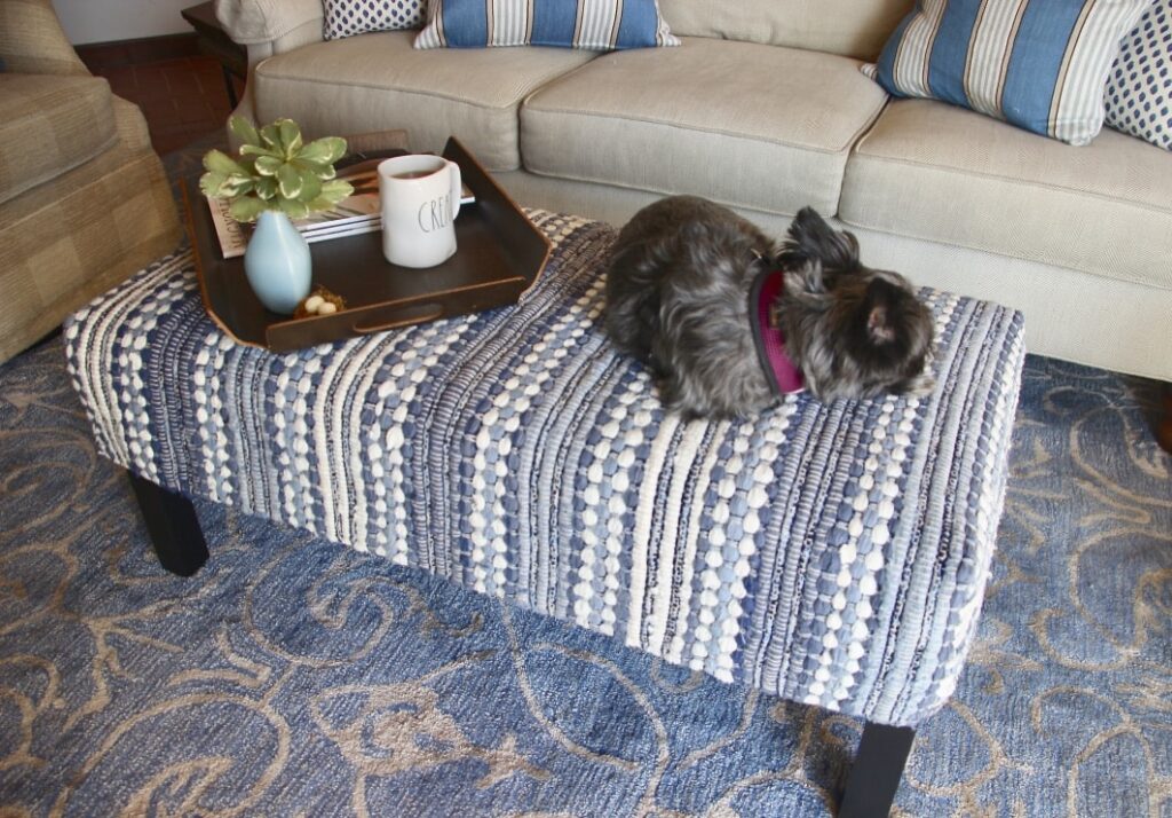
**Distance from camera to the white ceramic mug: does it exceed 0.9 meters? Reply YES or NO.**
YES

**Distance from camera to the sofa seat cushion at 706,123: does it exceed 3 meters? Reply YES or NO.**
NO

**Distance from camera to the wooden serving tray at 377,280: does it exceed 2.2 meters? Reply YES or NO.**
NO

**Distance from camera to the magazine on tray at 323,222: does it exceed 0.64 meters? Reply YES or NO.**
YES

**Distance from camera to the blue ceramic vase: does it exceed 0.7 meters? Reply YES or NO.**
YES

